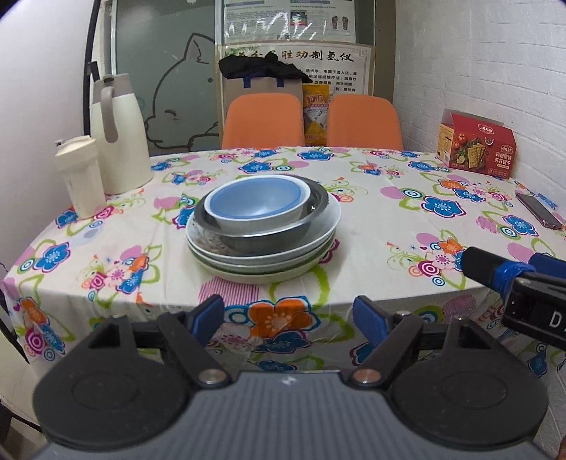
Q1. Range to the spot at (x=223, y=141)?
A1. 109.6 cm.

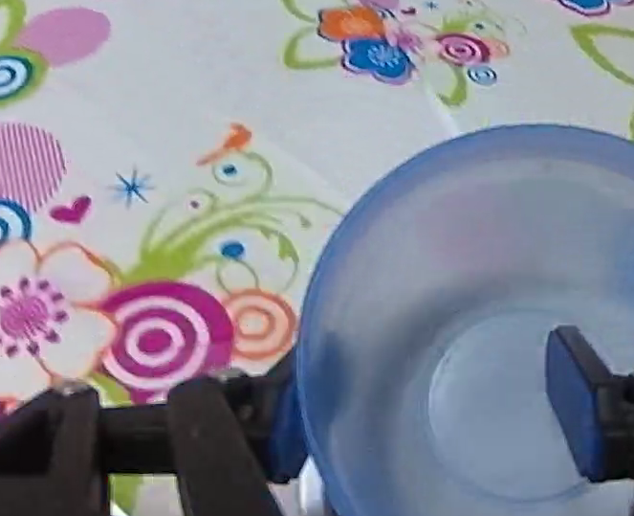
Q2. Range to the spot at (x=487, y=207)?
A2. 13.8 cm.

